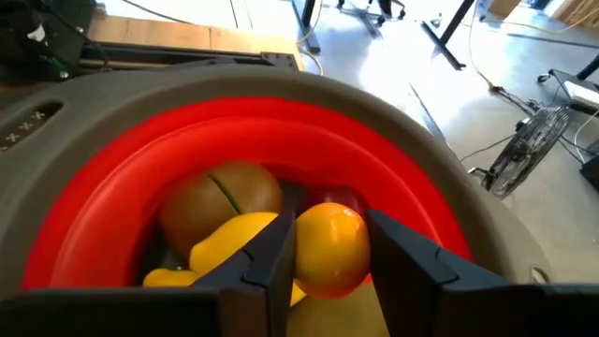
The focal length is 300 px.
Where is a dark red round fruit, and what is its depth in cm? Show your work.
Location: (342, 195)
Opposite edges: (304, 200), (366, 202)
Size in pixels = √((366 - 304)² + (202 - 200)²) = 62 px
Actual size ≈ 3.8 cm
Depth = focal length · actual size / size in pixels = 300 · 3.8 / 62 = 18.4 cm
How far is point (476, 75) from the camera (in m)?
2.673
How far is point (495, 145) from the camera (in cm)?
207.1
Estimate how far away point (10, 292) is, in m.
0.089
